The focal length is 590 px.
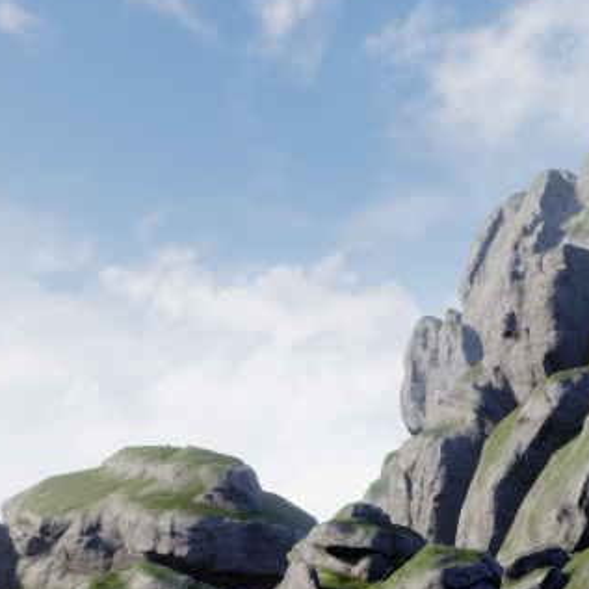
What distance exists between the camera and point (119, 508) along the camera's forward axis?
65.0 meters

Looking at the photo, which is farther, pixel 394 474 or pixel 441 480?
pixel 394 474

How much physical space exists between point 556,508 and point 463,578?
1873cm

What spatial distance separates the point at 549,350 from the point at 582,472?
3095cm

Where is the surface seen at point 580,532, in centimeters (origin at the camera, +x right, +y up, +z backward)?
(2191, -1797, -4443)

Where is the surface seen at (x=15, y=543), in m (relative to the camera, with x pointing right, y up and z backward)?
(-29.21, -26.24, -66.73)

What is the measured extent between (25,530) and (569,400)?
6227 cm

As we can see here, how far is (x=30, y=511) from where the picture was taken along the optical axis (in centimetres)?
6986

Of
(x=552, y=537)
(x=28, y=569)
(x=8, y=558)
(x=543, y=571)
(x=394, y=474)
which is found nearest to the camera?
(x=543, y=571)

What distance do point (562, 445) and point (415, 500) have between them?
63.0 ft

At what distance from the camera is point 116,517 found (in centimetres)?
6420

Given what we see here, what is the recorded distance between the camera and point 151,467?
7168cm

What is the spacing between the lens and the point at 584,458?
48.2 m

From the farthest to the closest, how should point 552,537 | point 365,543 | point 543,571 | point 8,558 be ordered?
point 8,558 > point 552,537 > point 365,543 > point 543,571

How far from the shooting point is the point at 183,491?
6559 centimetres

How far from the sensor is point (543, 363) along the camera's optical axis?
7527cm

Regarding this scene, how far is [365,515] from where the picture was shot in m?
45.8

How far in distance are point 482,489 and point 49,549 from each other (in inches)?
1849

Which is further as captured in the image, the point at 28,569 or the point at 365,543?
the point at 28,569

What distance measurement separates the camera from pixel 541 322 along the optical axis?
77.0m

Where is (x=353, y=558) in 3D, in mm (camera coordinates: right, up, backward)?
(4474, -18770, -43164)

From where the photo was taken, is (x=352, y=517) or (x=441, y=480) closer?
(x=352, y=517)

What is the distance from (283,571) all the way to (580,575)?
101 feet
